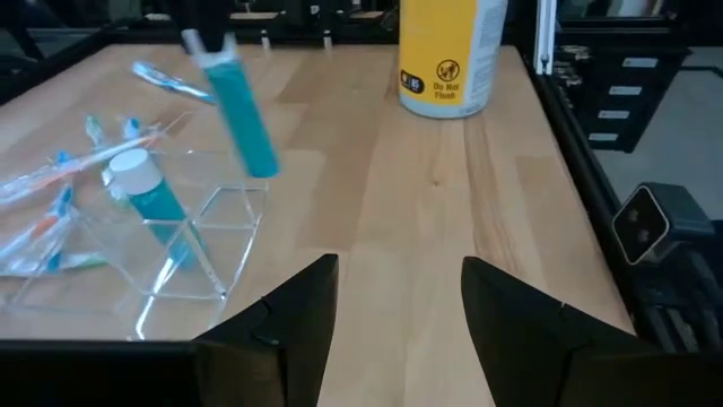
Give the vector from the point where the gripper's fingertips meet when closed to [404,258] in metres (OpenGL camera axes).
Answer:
(0.021, -0.020, -0.172)

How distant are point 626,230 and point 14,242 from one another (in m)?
0.447

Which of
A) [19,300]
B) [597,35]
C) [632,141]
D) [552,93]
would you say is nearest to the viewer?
[19,300]

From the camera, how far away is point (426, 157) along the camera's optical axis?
374 mm

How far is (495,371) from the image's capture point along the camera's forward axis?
0.084 meters

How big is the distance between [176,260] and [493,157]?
0.304 metres

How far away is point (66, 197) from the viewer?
0.337 metres

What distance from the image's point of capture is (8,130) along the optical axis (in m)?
0.450

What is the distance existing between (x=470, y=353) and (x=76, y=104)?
23.04 inches

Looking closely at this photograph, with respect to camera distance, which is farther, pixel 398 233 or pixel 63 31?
pixel 63 31

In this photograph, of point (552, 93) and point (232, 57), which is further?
point (552, 93)

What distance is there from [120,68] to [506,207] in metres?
0.624

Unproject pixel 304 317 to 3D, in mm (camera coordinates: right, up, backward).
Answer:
(-11, -21, -69)

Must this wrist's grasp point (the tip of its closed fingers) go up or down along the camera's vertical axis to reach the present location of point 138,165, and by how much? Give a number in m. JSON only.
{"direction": "up", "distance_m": 0.044}

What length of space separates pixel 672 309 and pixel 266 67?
1.833 ft

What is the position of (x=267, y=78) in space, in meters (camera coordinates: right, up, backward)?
(-0.143, 0.187, -0.531)

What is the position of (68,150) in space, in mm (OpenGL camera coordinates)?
(-338, 64, -412)

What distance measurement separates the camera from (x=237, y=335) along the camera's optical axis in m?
0.060

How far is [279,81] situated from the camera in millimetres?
520

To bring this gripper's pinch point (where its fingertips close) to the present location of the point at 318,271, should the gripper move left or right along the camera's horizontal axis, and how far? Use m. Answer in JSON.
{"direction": "left", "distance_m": 0.022}

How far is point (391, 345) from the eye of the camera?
23.1 cm

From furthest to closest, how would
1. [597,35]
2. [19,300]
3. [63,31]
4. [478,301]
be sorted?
[63,31] > [597,35] > [19,300] > [478,301]

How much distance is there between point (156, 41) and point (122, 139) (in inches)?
13.56

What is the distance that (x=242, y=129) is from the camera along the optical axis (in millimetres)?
213

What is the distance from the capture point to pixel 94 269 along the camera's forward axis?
28.4 cm

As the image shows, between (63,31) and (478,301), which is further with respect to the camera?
(63,31)

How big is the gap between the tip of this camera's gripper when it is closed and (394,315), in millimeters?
148
